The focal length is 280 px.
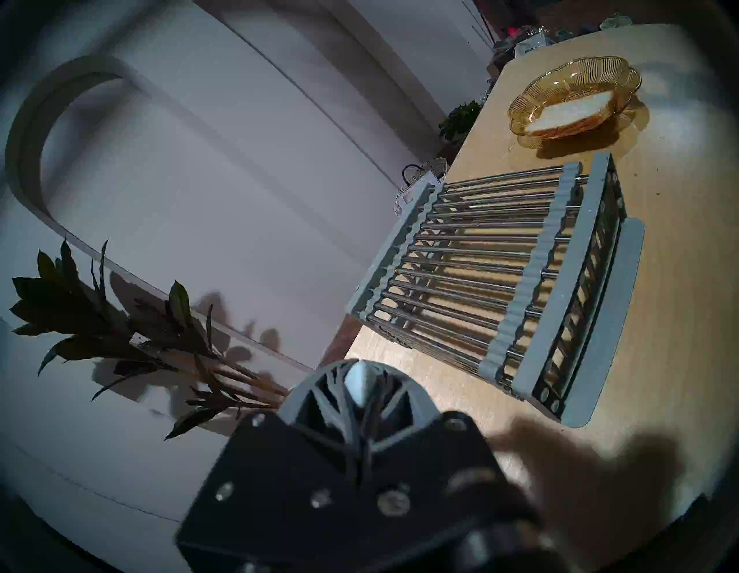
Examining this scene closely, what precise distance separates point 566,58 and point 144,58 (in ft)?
5.433

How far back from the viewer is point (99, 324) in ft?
3.028

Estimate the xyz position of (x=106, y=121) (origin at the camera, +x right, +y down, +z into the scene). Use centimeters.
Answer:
(-127.3, -80.8, 109.4)

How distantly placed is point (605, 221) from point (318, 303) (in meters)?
1.696

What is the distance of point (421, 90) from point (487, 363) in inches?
89.91

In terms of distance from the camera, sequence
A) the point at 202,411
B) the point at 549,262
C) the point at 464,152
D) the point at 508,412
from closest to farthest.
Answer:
the point at 549,262, the point at 508,412, the point at 464,152, the point at 202,411

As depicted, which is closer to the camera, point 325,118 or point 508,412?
point 508,412

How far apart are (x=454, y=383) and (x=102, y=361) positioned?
149.3 cm

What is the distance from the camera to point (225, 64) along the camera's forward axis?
1215 mm

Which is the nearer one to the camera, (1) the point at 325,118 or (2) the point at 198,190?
(2) the point at 198,190

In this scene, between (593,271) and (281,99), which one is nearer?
(593,271)

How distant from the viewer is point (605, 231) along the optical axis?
23.0cm

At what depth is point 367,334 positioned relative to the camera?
1.471 ft

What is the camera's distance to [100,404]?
3.852ft

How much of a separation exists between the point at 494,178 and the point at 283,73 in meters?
1.815

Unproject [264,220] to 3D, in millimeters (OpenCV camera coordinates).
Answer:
(-568, -366, 1594)

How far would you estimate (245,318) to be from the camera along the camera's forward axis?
1.591 m

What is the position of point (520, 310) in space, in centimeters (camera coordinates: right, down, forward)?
(11.7, 2.0, 20.1)

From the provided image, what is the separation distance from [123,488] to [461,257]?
6.956ft

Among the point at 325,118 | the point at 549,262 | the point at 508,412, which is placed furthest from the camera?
the point at 325,118

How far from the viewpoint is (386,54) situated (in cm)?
176.6

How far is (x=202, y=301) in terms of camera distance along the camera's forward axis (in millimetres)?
1464

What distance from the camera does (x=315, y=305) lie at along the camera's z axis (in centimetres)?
182.0
